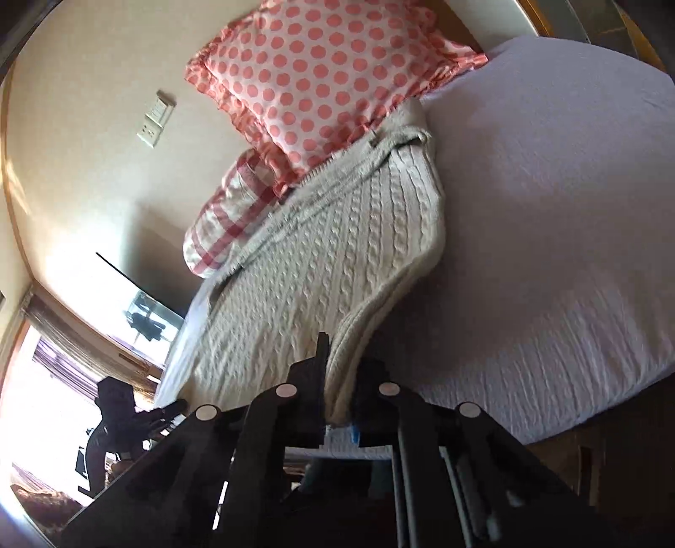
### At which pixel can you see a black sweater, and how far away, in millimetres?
no black sweater in view

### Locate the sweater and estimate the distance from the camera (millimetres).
x=320, y=274, 243 mm

